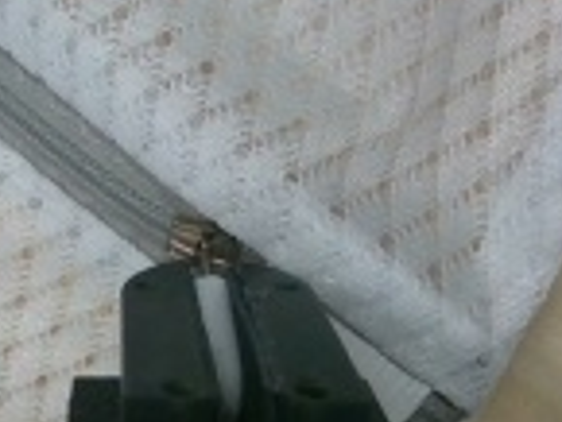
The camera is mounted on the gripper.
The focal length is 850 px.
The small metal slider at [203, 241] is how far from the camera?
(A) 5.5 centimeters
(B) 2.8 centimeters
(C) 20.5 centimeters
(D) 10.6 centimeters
(D)
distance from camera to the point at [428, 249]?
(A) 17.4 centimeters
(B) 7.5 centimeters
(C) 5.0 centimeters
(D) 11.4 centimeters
(D)
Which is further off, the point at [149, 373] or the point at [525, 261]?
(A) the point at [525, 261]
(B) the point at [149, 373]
(A)
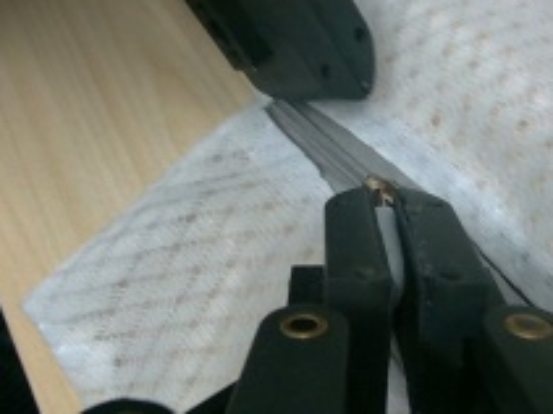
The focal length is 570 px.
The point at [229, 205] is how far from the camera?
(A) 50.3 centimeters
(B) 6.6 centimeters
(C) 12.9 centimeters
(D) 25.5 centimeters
(C)
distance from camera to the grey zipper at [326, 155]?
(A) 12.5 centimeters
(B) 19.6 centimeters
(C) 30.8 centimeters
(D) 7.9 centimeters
(A)
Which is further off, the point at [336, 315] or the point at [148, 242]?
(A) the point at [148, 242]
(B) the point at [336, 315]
(A)
